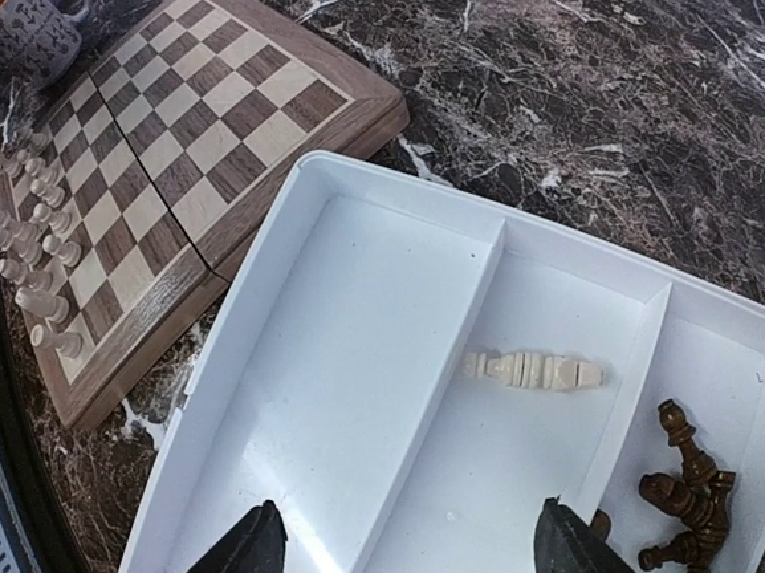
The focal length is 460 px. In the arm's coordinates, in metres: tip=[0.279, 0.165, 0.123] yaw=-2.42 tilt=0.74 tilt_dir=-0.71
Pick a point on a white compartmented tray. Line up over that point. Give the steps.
White compartmented tray: pixel (410, 472)
Where the gripper would land: (442, 480)
Gap right in the image ≈ -0.015 m
Gap up in the image ≈ 0.004 m
Image right, in the arm's axes = (cos(yaw), sin(yaw)) = (cos(-2.42), sin(-2.42)) = (-0.751, -0.661)
Image up, in the arm's axes = (-sin(yaw), cos(yaw)) = (0.661, -0.751)
Move = gap right × image right + gap up × image up = -0.015 × (-0.751, -0.661) + 0.004 × (0.661, -0.751) = (0.014, 0.007) m
New position = tip + move = (0.279, 0.165) + (0.014, 0.007) = (0.293, 0.172) m
Length of the move = √(0.014² + 0.007²) = 0.016 m
Already lined up (within 0.02 m)? 0.016 < 0.02, so yes
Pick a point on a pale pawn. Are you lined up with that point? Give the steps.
Pale pawn: pixel (68, 342)
Where the gripper would land: (442, 480)
Gap right in the image ≈ -0.217 m
Gap up in the image ≈ 0.063 m
Image right, in the arm's axes = (cos(yaw), sin(yaw)) = (cos(-2.42), sin(-2.42)) = (-0.751, -0.661)
Image up, in the arm's axes = (-sin(yaw), cos(yaw)) = (0.661, -0.751)
Move = gap right × image right + gap up × image up = -0.217 × (-0.751, -0.661) + 0.063 × (0.661, -0.751) = (0.205, 0.096) m
New position = tip + move = (0.279, 0.165) + (0.205, 0.096) = (0.484, 0.261) m
Length of the move = √(0.205² + 0.096²) = 0.226 m
Lined up (within 0.02 m)? 0.226 ≥ 0.02, so no
